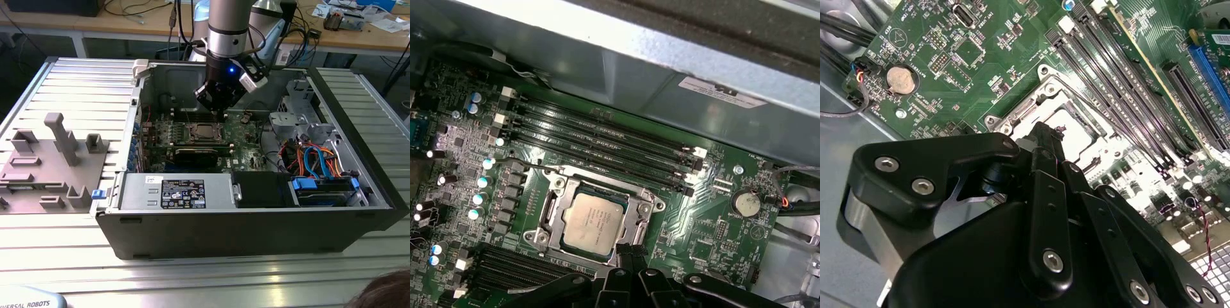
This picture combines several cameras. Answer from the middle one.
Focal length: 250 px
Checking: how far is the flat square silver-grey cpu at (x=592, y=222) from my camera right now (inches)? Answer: 7.8in.
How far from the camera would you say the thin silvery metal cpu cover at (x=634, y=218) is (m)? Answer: 0.198m.
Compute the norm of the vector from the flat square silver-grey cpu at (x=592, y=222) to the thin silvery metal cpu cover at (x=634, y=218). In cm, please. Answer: 3.3cm.
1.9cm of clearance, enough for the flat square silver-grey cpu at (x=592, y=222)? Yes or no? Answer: No.
